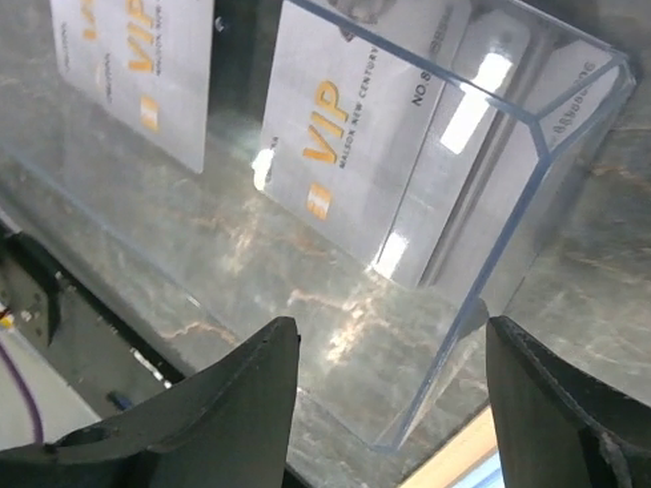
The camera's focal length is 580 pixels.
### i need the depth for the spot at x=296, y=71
17.6 centimetres.

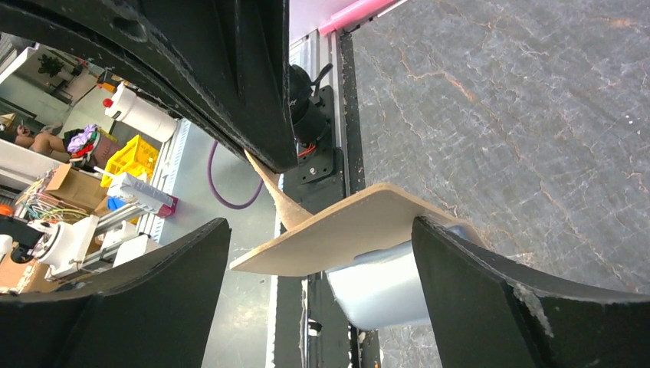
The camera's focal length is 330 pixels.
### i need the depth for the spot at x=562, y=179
33.3 centimetres.

